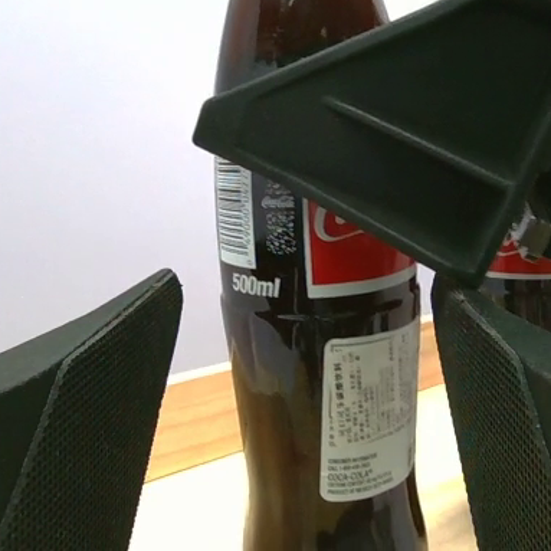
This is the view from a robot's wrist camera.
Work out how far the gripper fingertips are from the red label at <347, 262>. 13 mm from the fingertips.
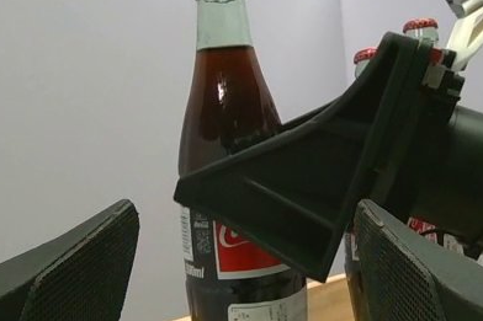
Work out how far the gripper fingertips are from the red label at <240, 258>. 77 mm from the fingertips.
